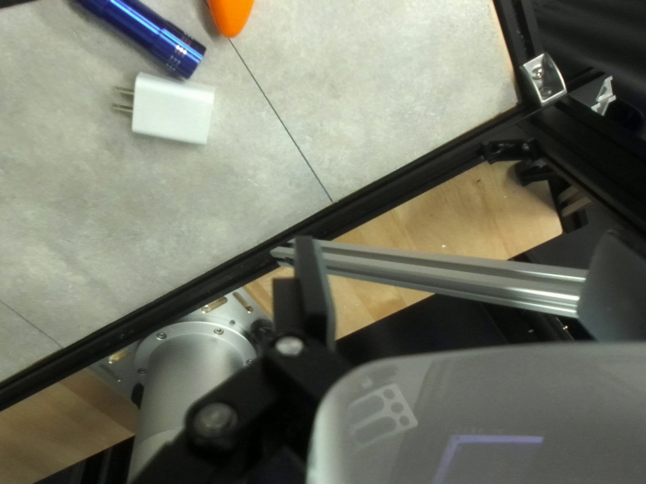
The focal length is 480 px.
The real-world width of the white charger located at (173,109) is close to 0.05 m.
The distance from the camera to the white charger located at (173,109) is 0.32 m.
